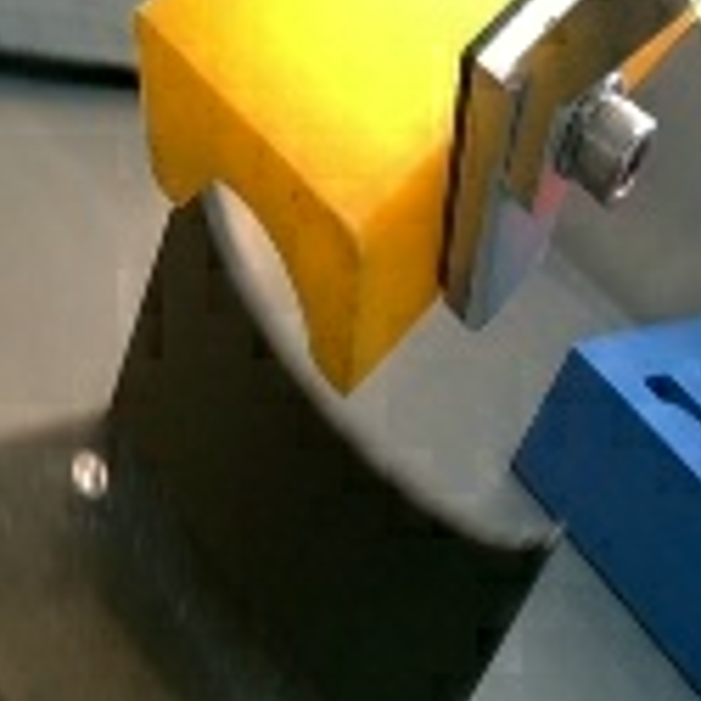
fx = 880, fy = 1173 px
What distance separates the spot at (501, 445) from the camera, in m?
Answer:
Approximately 0.384 m.
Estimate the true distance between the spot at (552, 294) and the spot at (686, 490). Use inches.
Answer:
Around 9.3 in, point to point.
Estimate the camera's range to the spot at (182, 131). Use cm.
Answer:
Depth: 13.3 cm.
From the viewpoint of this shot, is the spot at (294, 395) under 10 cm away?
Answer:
no
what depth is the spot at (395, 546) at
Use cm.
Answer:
Roughly 20.5 cm from the viewpoint.
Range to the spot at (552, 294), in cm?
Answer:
55.6 cm from the camera.
